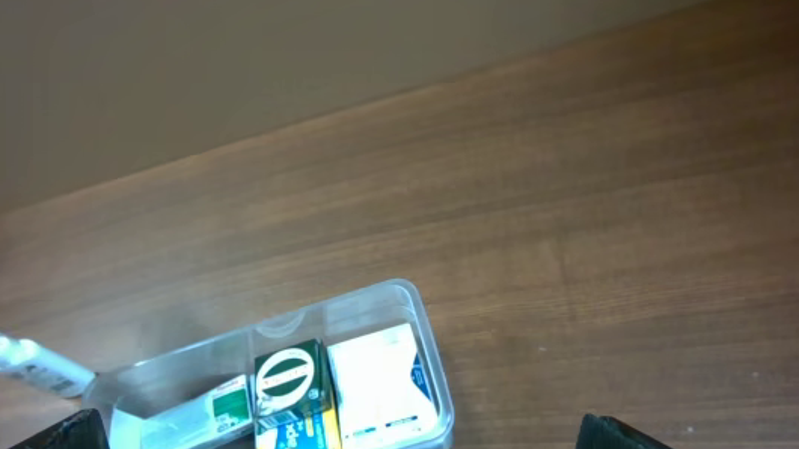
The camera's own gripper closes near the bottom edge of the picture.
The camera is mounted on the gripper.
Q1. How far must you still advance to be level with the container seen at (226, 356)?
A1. ~31.6 cm

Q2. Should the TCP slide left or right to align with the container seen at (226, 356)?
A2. left

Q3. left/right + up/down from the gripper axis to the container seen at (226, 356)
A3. 12.5 cm to the left and 21.3 cm down

